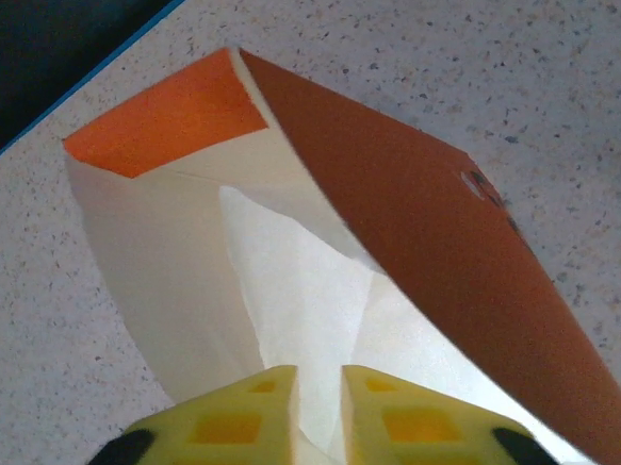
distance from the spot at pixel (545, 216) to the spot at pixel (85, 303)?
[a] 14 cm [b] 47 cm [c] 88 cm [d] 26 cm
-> [d]
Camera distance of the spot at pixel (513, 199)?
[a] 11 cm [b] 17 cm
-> [b]
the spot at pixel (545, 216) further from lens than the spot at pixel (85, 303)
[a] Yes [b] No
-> [b]
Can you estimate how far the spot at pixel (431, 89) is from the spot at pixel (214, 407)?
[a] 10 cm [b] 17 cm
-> [b]
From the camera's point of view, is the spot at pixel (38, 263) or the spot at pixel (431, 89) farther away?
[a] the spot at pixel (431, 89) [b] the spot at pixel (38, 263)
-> [b]
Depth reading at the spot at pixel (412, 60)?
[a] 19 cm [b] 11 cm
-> [a]
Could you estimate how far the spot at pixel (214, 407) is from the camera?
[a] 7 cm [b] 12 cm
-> [a]
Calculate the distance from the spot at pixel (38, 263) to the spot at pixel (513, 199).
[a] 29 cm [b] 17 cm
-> [a]
